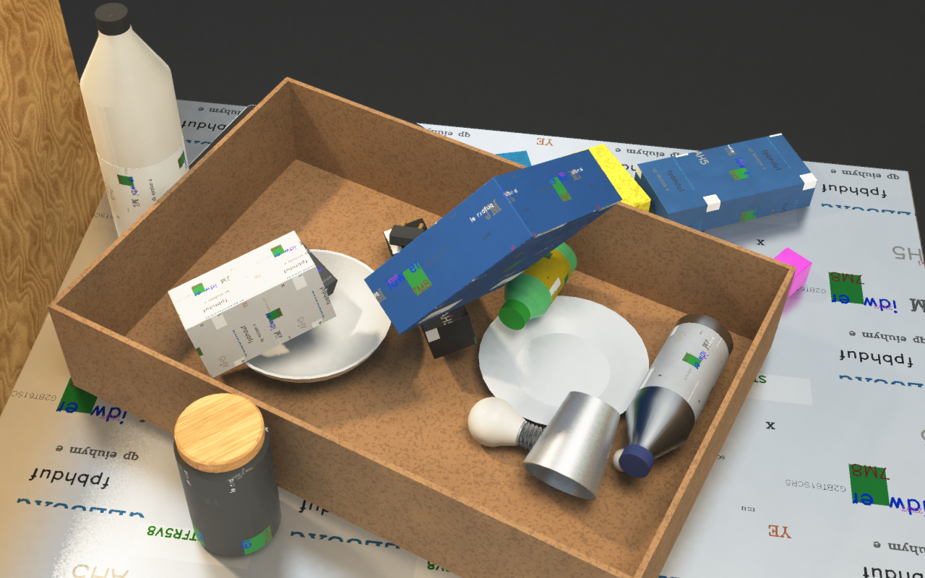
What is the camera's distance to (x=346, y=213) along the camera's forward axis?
4.696 ft

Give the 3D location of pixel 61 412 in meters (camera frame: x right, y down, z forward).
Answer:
(-0.397, 0.122, 1.235)

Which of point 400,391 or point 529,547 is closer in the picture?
point 529,547

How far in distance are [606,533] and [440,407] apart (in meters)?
0.211

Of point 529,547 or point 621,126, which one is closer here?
point 529,547

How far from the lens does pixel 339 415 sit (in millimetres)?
1237

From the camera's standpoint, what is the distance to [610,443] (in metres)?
1.148

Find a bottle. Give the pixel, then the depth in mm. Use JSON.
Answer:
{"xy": [131, 118], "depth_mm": 1204}

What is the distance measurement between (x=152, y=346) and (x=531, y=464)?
418 millimetres

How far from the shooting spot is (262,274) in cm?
118.4

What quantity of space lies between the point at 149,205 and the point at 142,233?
0.143ft

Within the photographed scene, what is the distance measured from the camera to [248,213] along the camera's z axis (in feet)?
4.684

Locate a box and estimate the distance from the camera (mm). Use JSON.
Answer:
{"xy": [728, 183], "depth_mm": 1423}

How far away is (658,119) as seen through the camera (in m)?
2.853

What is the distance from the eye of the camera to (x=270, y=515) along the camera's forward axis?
1114mm

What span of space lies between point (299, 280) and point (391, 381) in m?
0.157

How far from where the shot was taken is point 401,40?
3032mm

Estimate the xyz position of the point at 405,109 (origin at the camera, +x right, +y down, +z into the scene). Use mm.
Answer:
(-130, -411, 2856)

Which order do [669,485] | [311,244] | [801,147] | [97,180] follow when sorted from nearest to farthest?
[669,485], [311,244], [97,180], [801,147]
